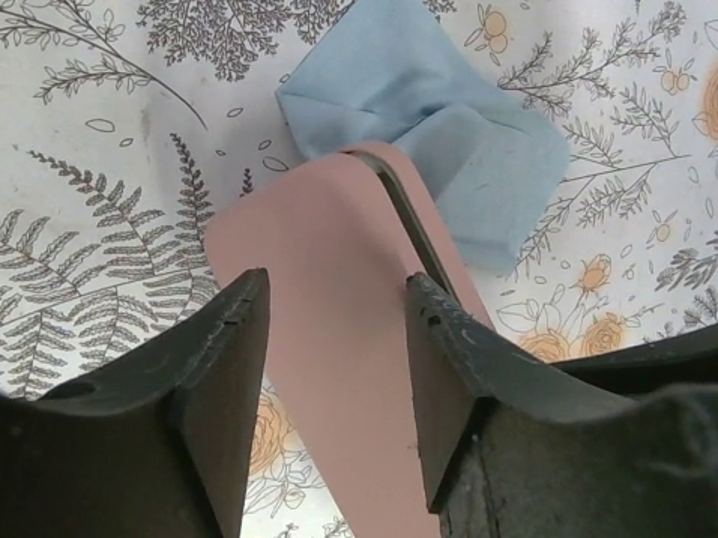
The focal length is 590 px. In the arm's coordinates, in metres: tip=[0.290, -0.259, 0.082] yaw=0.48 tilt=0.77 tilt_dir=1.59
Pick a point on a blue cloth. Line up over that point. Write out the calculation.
Blue cloth: pixel (385, 77)
Going straight down, the gripper lands at: (322, 276)
Gap right in the picture ~ 0.049 m
Gap up in the picture ~ 0.055 m
Picture right, in the arm's axes = (cos(yaw), sin(yaw)) = (cos(0.48), sin(0.48)) = (0.887, 0.462)
Picture up, in the arm's axes = (-sin(yaw), cos(yaw)) = (-0.462, 0.887)
Move = gap right * picture right + gap up * picture up = 0.049 * (0.887, 0.462) + 0.055 * (-0.462, 0.887) = (0.018, 0.071) m
New position = tip + move = (0.290, -0.259) + (0.018, 0.071) = (0.308, -0.188) m
Distance to move = sqrt(0.018**2 + 0.071**2) = 0.073 m
Lined up before the move (within 0.02 m)? 0.073 >= 0.02, so no
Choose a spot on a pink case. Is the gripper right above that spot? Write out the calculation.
Pink case: pixel (328, 235)
Going straight down, the gripper lands at: (322, 276)
Gap right in the picture ~ 0.002 m
Gap up in the picture ~ 0.012 m
Picture right, in the arm's axes = (cos(yaw), sin(yaw)) = (cos(0.48), sin(0.48)) = (0.887, 0.462)
Picture up, in the arm's axes = (-sin(yaw), cos(yaw)) = (-0.462, 0.887)
Move = gap right * picture right + gap up * picture up = 0.002 * (0.887, 0.462) + 0.012 * (-0.462, 0.887) = (-0.004, 0.012) m
New position = tip + move = (0.290, -0.259) + (-0.004, 0.012) = (0.286, -0.247) m
Distance to move = sqrt((-0.004)**2 + 0.012**2) = 0.013 m
Lined up (within 0.02 m)? 0.013 < 0.02, so yes
